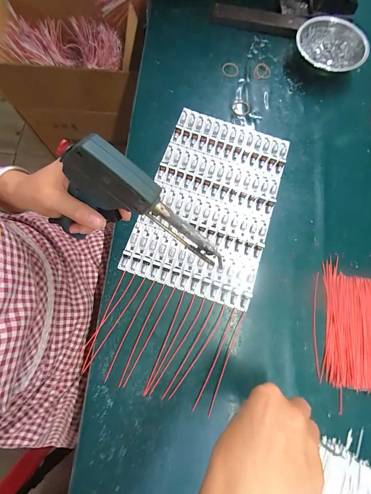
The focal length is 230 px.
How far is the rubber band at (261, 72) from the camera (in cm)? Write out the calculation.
Edge pixels: (253, 72), (270, 72)
Actual span ~ 3.3 cm
Span in pixels = 270 - 253 = 17 px
Depth = focal length * actual span / span in pixels = 230 * 3.3 / 17 = 44.6 cm
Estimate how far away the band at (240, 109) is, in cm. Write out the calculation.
Edge pixels: (231, 108), (250, 108)
Actual span ~ 3.4 cm
Span in pixels = 250 - 231 = 19 px
Depth = focal length * actual span / span in pixels = 230 * 3.4 / 19 = 41.2 cm
